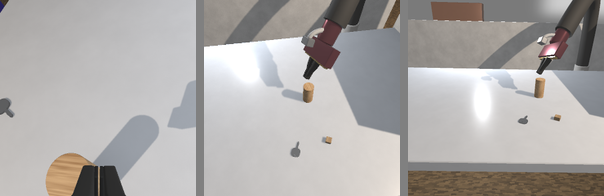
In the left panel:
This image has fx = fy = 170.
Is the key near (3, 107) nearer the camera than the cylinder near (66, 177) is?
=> No.
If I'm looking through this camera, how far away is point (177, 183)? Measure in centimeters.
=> 16.3 centimeters.
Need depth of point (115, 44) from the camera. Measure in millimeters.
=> 293 millimeters.
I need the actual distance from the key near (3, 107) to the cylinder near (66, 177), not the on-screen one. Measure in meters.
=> 0.215 meters.
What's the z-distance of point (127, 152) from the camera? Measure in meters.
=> 0.192 meters.
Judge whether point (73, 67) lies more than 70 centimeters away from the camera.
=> No.
